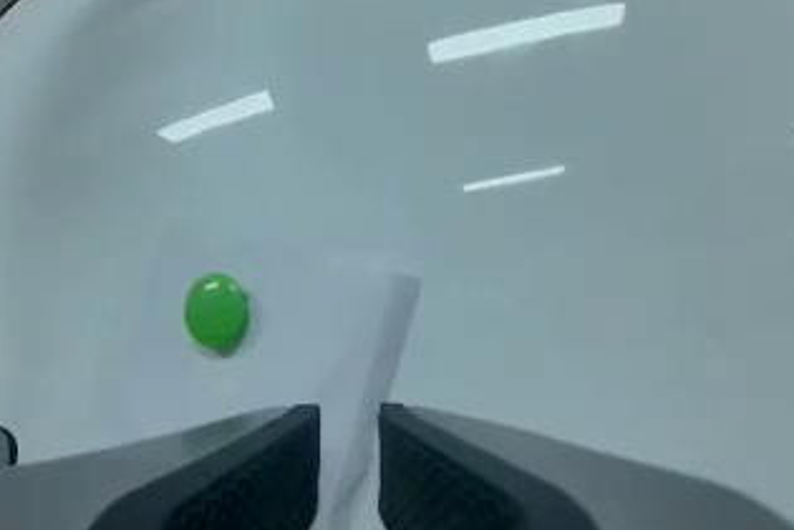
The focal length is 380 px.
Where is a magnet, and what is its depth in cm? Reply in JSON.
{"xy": [210, 314], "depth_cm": 14.3}
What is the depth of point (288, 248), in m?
0.150
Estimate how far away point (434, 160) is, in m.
0.138
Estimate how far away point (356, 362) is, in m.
0.130
